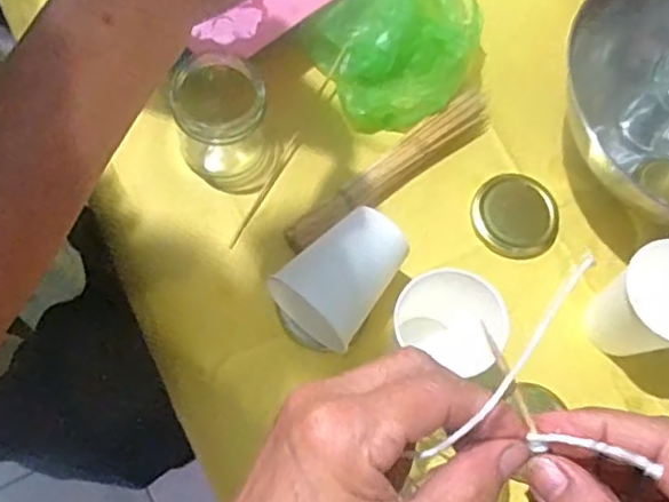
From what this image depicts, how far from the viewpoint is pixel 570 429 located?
22.9cm

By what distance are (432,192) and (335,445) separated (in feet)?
1.221

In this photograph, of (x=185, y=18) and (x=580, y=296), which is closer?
(x=185, y=18)

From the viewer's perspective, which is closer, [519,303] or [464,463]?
[464,463]

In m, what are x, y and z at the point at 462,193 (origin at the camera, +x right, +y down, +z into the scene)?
(0.104, -0.046, 0.558)

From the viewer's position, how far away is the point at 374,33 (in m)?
0.562

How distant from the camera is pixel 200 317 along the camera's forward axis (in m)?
0.518

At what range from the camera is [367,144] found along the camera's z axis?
0.571 meters

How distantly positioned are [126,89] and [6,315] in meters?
0.103

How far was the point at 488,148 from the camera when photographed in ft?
1.892

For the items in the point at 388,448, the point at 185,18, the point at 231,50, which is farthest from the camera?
the point at 231,50

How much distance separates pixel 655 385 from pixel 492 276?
0.151 m

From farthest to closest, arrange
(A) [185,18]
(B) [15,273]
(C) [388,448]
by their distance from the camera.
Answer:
(A) [185,18] > (B) [15,273] > (C) [388,448]

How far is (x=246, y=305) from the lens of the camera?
0.523 meters

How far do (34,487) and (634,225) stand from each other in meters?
0.944

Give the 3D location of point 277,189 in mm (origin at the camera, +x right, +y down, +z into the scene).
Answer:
(-47, -49, 550)

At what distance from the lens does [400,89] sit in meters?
0.567

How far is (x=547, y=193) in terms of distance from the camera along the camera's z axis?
563 millimetres

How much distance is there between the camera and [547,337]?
53.0 cm

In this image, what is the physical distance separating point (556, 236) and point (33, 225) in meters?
0.414

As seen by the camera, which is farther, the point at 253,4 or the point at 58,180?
the point at 253,4

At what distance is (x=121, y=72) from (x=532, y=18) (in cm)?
46.2

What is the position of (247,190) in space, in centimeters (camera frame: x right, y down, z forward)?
(-7.0, -4.8, 54.5)
